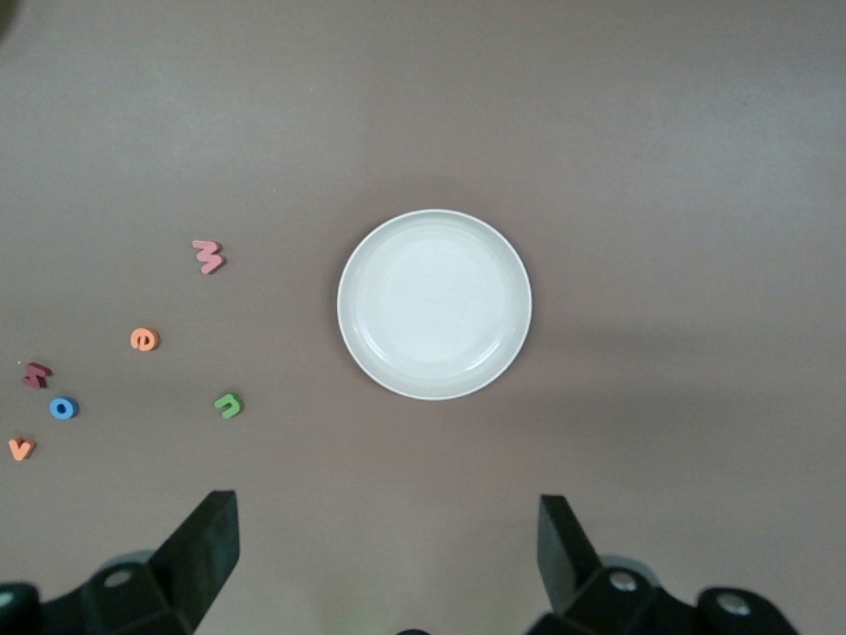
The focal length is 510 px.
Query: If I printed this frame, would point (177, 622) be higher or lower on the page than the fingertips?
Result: lower
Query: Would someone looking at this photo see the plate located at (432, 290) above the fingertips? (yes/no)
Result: yes
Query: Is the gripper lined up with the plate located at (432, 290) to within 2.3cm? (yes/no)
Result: no
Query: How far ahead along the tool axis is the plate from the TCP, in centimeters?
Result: 38.4cm
